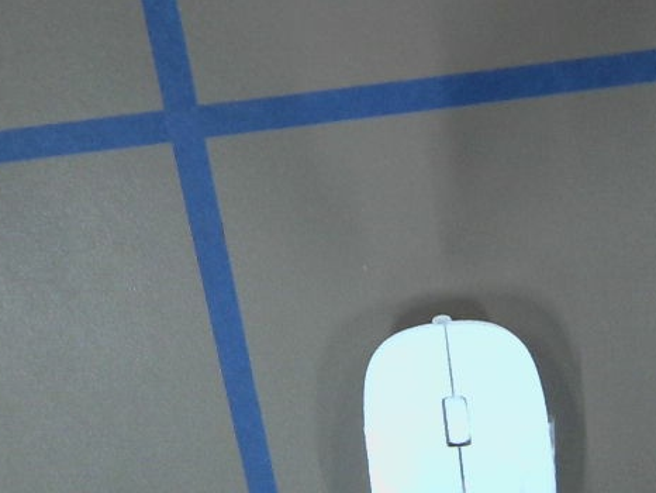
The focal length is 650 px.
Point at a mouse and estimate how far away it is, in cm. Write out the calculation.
Position in the image: (455, 409)
Endpoints: (363, 403), (545, 403)
Size in the image = 545 - 363 = 182 px
Real size ~ 5.6 cm
Distance = focal length * real size / size in the image = 650 * 5.6 / 182 = 20.0 cm
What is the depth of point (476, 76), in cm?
20.0
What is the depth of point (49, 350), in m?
0.214
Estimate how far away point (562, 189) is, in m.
0.211
